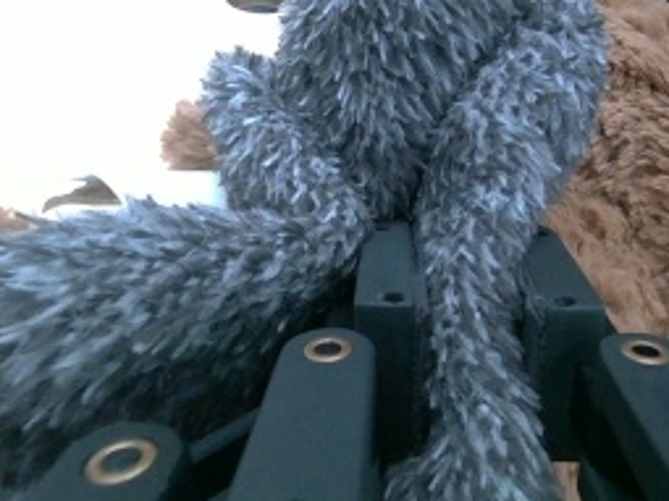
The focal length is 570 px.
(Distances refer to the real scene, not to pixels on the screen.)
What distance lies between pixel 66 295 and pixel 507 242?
0.068 metres

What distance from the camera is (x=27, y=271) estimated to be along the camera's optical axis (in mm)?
91

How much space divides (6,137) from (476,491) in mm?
302

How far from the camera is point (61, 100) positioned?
32.5 centimetres

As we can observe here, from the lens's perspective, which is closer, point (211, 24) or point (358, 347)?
point (358, 347)

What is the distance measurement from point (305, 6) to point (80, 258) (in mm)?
62

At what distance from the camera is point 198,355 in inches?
3.60

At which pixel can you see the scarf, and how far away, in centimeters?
[455, 158], 9.9 centimeters

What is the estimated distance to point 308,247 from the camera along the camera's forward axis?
0.097 meters

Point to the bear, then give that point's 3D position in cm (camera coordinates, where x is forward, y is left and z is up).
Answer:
[662,184], at (14.9, -9.2, 1.9)

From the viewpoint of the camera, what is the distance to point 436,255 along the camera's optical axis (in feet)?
0.304

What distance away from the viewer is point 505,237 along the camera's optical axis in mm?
91

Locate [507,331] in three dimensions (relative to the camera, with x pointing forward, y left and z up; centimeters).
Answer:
(8.5, -2.7, -1.3)

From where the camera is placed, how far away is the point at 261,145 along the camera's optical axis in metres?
0.110

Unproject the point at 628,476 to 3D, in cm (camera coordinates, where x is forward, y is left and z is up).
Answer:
(6.4, -3.6, -2.8)

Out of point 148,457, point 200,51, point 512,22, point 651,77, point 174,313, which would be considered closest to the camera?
point 148,457

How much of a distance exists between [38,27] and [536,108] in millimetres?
366

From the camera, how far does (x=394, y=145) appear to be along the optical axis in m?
0.107

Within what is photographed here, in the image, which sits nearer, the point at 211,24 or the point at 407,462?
the point at 407,462
